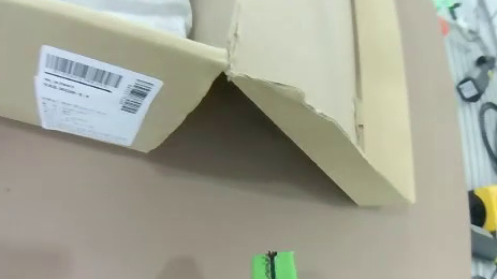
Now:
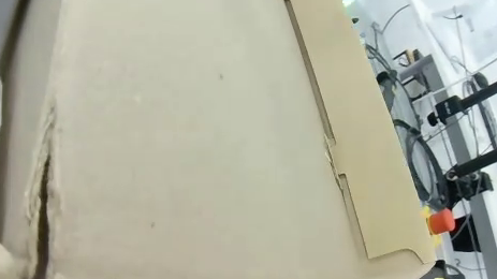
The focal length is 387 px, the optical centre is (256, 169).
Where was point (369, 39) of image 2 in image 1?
[472, 24]
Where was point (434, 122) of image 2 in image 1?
out of view
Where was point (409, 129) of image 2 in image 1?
out of view
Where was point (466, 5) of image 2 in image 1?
out of view
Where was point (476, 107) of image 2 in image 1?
out of view
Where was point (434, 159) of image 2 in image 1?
out of view
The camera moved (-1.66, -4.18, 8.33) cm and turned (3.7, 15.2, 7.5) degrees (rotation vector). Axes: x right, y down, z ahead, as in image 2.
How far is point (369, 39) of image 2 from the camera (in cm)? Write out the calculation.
In image 1: (472, 24)
Lens distortion: too large to triangulate
Depth by eye ≈ 81.5 cm
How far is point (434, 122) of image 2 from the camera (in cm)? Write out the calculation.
In image 1: out of view, so can't triangulate
Depth by eye ≈ 90.8 cm
